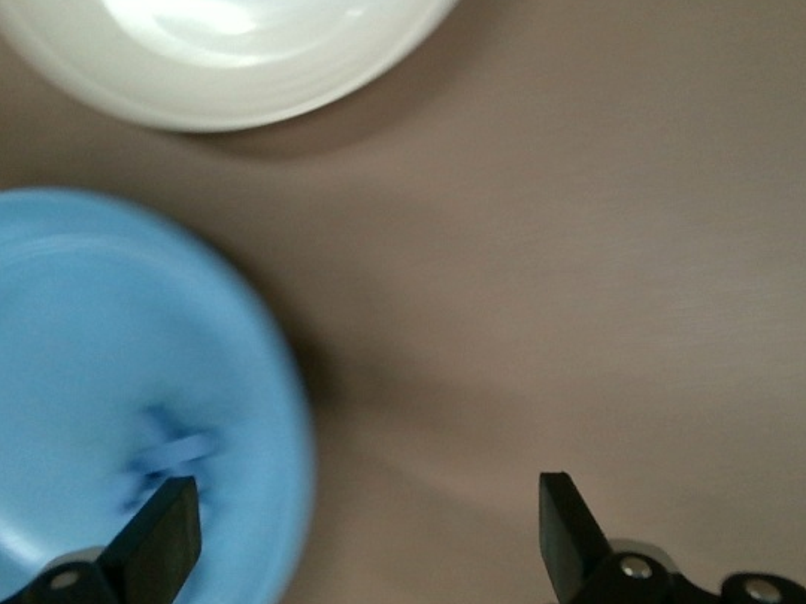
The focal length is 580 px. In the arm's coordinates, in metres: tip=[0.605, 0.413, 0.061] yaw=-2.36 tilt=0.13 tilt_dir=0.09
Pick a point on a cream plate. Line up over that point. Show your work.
Cream plate: pixel (226, 2)
Spot straight below the gripper: (397, 415)
Offset right in the picture ≈ -0.069 m
Offset up in the picture ≈ 0.169 m
Picture right, in the arm's axes = (cos(yaw), sin(yaw)) = (cos(-2.36), sin(-2.36)) = (-0.710, -0.704)
Picture up, in the arm's axes = (-sin(yaw), cos(yaw)) = (0.704, -0.710)
Move = offset right × picture right + offset up × picture up = -0.069 × (-0.710, -0.704) + 0.169 × (0.704, -0.710) = (0.168, -0.071) m
Goal = tip + move = (0.605, 0.413) + (0.168, -0.071) = (0.773, 0.342) m
Length of the move = √(0.168² + (-0.071)²) = 0.182 m
Lined up already (within 0.02 m)? 0.182 ≥ 0.02, so no
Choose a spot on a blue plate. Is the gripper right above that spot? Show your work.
Blue plate: pixel (63, 404)
Spot straight below the gripper: (397, 415)
Offset right in the picture ≈ -0.144 m
Offset up in the picture ≈ 0.002 m
Picture right, in the arm's axes = (cos(yaw), sin(yaw)) = (cos(-2.36), sin(-2.36)) = (-0.710, -0.704)
Picture up, in the arm's axes = (-sin(yaw), cos(yaw)) = (0.704, -0.710)
Move = offset right × picture right + offset up × picture up = -0.144 × (-0.710, -0.704) + 0.002 × (0.704, -0.710) = (0.104, 0.100) m
Goal = tip + move = (0.605, 0.413) + (0.104, 0.100) = (0.709, 0.513) m
Length of the move = √(0.104² + 0.100²) = 0.144 m
Lined up (within 0.02 m)? 0.144 ≥ 0.02, so no
